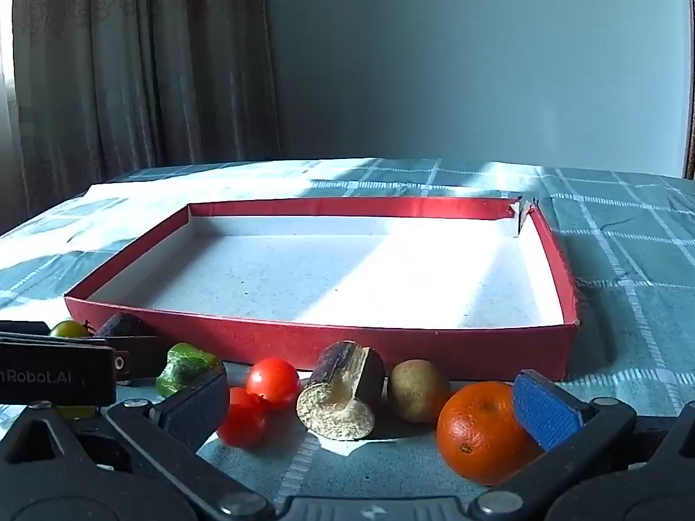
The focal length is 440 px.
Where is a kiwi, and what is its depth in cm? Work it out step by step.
Location: (417, 388)
Edges: (402, 417), (432, 363)
Apparent span = √((432 - 402)² + (417 - 363)²) = 62 px
Physical span ≈ 2.8 cm
Distance = focal length × physical span / apparent span = 440 × 2.8 / 62 = 19.9 cm
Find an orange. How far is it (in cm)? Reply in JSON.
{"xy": [479, 436], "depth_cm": 15.0}
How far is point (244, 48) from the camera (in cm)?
121.8
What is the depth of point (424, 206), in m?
0.372
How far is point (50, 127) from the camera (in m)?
0.781
